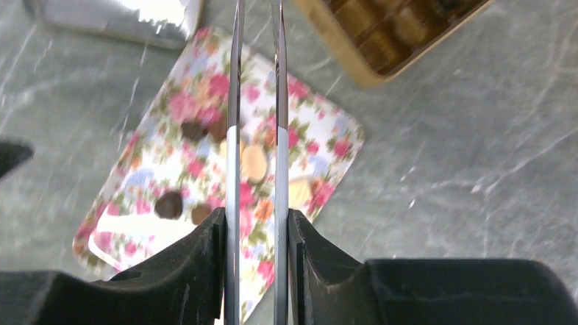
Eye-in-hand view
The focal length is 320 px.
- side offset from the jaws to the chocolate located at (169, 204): left: 10.6 cm
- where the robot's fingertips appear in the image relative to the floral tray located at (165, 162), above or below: below
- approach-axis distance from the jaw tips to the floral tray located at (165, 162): 15.8 cm
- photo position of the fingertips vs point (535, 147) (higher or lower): lower
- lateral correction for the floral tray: left: 11.3 cm
